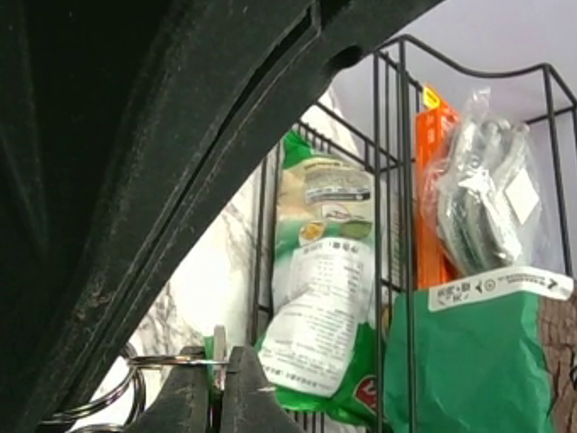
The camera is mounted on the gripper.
<question>Between pixel (x=472, y=158) and pixel (x=397, y=258), what's the distance in cm?</question>
<answer>~9.8 cm</answer>
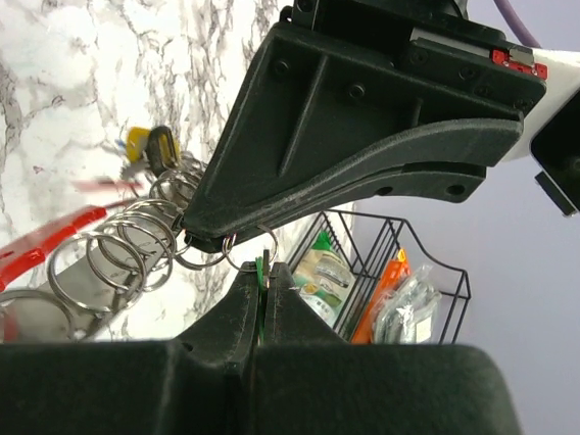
<question>Between pixel (x=123, y=350) and pixel (x=520, y=344), what's the distance in cm?</question>
<answer>~75.9 cm</answer>
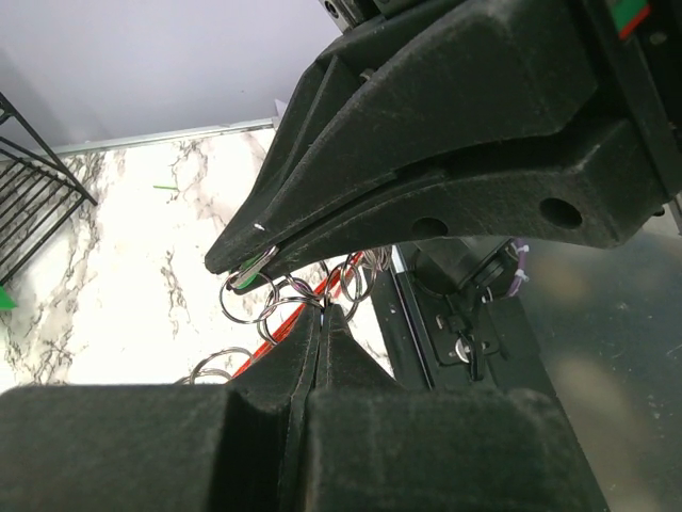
<question>Between pixel (x=107, y=242) and pixel (x=74, y=143), what's the distance in cm?</question>
<answer>~19.8 cm</answer>
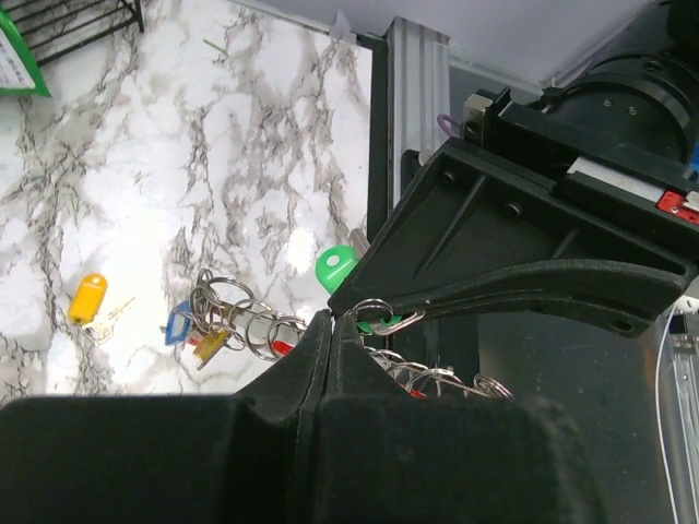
<question>Between pixel (x=364, y=230) and pixel (x=331, y=102), what's the distance in cm?</question>
<answer>~17.4 cm</answer>
